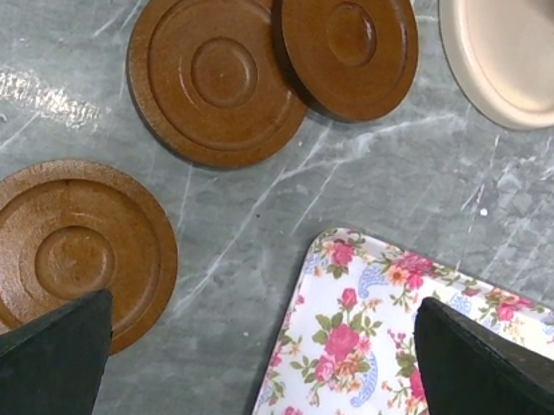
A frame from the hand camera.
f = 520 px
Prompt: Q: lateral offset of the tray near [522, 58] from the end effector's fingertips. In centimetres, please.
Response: right by 19 centimetres

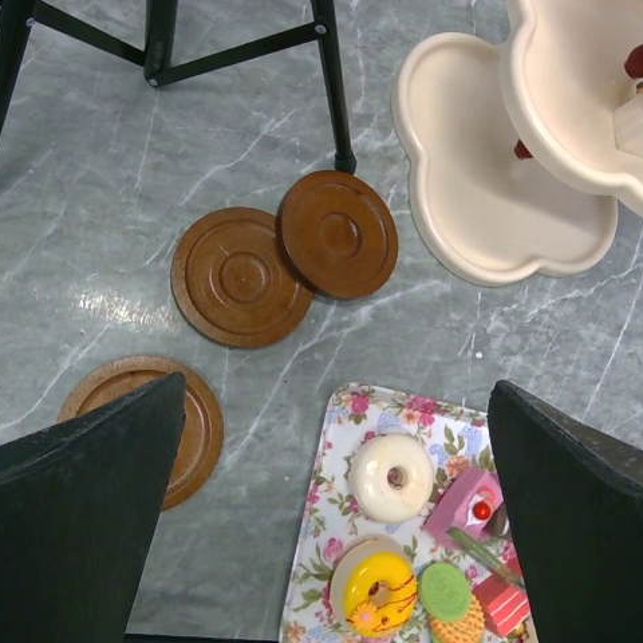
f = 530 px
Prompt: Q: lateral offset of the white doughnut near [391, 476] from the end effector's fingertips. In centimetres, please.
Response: right by 3 centimetres

